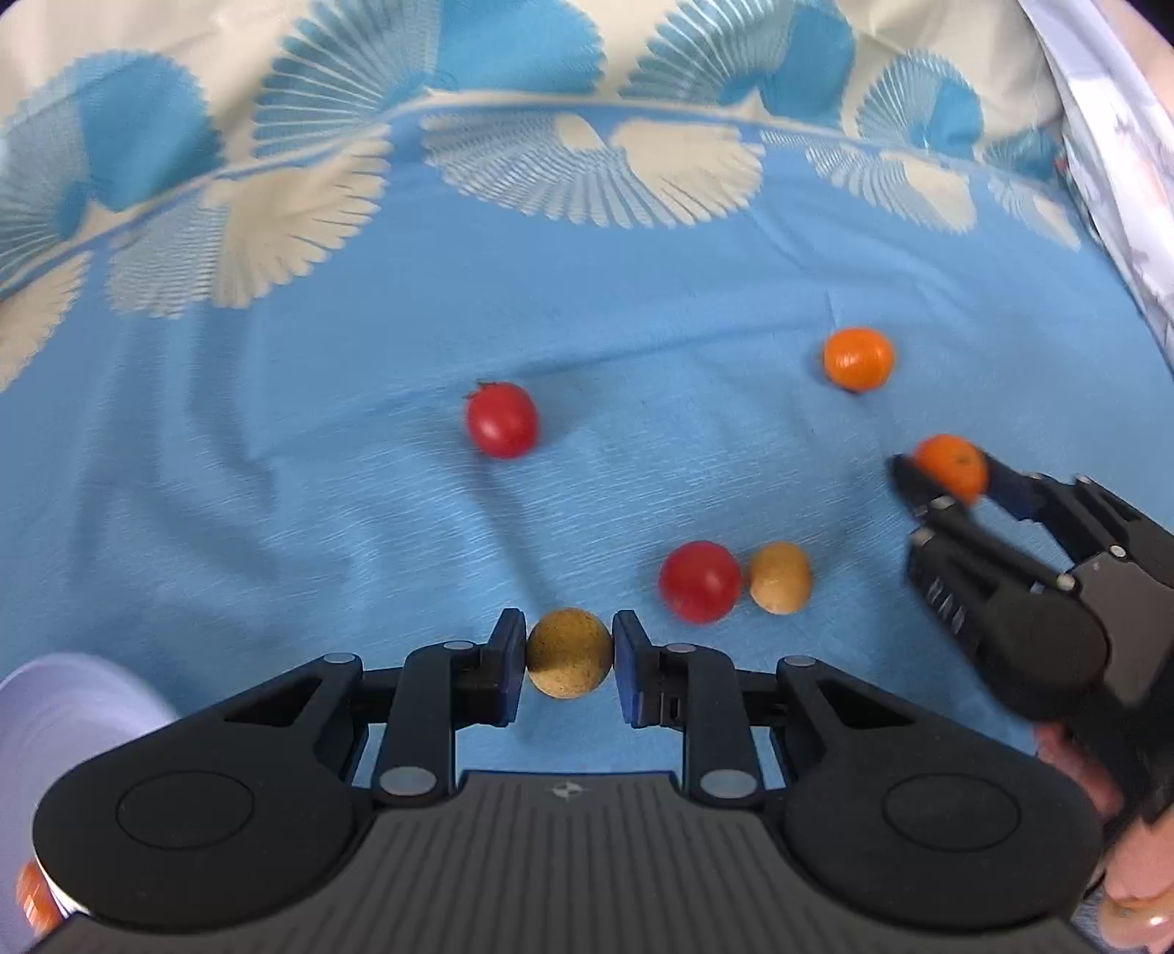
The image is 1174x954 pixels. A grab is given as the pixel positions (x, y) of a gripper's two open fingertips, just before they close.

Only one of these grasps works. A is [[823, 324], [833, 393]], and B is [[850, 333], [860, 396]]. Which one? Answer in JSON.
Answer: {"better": "B", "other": "slips"}

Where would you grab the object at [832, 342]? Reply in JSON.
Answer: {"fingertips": [[844, 321], [872, 412]]}

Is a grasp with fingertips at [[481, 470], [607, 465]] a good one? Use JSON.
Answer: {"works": false, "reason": "slips"}

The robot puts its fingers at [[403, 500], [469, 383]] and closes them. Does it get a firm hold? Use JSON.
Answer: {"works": false, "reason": "slips"}

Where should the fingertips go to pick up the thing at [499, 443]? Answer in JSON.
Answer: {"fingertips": [[442, 434], [562, 421]]}

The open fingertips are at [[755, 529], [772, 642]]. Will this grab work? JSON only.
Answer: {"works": true}

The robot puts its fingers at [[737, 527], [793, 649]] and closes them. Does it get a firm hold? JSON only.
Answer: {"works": true}

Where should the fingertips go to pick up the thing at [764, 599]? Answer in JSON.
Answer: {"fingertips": [[759, 514], [789, 658]]}

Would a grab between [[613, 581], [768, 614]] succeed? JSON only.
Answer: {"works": false, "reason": "blocked"}

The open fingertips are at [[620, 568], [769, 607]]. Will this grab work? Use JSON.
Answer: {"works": false, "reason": "blocked"}

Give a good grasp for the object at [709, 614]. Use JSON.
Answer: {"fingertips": [[679, 517], [714, 666]]}

